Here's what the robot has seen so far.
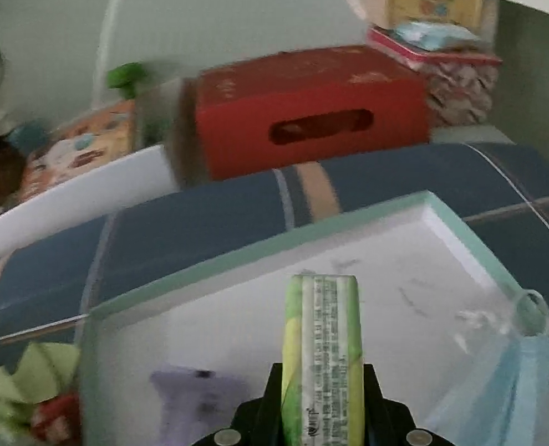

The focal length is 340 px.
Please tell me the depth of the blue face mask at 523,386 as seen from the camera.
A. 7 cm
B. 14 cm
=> B
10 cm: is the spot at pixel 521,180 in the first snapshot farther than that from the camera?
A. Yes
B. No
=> A
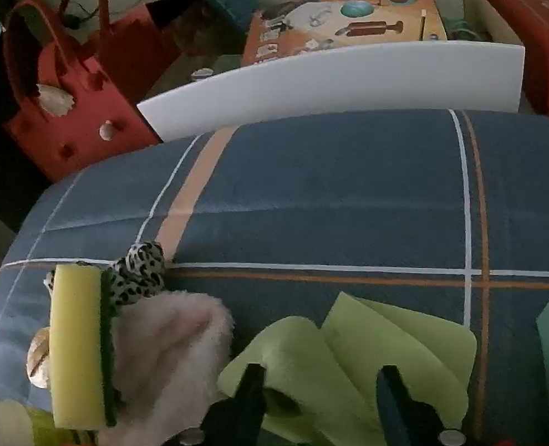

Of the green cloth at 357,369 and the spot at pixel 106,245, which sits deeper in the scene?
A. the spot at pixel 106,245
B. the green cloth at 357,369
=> A
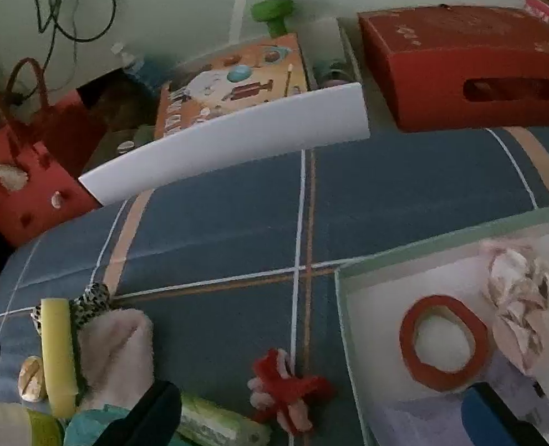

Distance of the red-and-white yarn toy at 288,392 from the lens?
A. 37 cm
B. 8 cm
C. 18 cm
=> C
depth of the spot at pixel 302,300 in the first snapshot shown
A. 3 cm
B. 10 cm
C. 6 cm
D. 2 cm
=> B
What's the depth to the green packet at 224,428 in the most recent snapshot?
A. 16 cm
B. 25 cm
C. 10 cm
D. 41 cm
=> A
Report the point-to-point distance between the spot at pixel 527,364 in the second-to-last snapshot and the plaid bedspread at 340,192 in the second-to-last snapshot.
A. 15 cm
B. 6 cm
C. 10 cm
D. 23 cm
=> A
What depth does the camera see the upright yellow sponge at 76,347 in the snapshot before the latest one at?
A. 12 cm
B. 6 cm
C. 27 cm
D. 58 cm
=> A
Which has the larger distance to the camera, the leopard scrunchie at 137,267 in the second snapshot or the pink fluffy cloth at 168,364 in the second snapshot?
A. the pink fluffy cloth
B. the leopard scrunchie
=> B
